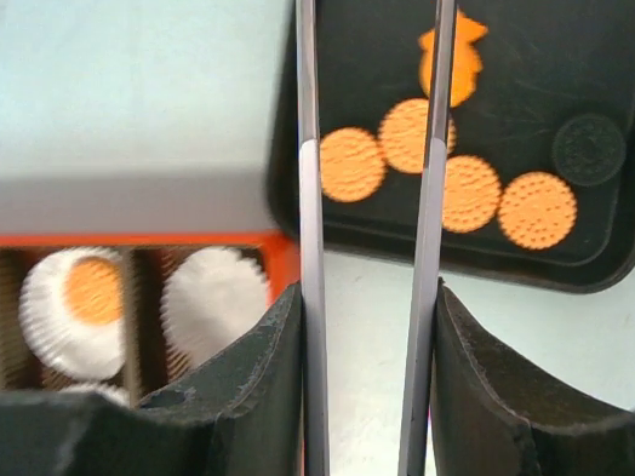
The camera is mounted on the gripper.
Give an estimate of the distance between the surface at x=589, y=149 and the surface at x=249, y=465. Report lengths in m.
~0.306 m.
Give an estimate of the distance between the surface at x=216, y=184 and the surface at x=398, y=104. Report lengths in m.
~0.141 m.
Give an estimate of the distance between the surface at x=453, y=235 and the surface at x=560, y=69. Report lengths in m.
~0.126 m.
